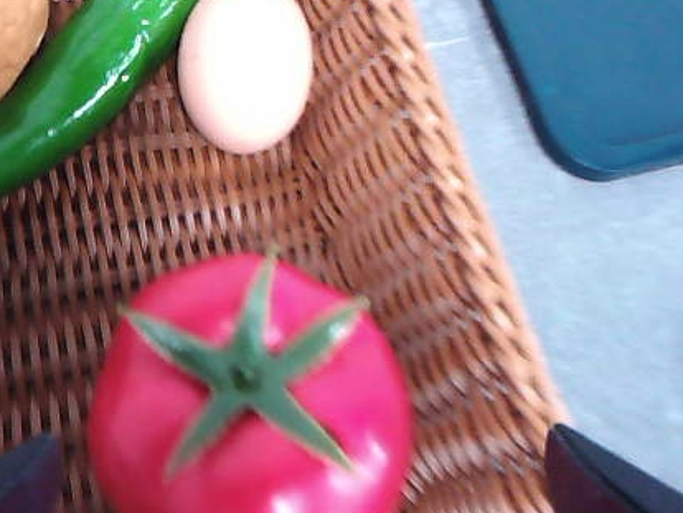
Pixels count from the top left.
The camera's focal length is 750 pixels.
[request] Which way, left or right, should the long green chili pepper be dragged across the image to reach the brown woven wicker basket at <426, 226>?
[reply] right
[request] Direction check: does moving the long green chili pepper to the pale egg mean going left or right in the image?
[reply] right
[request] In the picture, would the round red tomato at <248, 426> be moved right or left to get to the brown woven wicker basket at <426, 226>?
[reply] right
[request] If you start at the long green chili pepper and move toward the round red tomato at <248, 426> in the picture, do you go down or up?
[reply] down
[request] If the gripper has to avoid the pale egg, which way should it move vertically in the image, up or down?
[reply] down
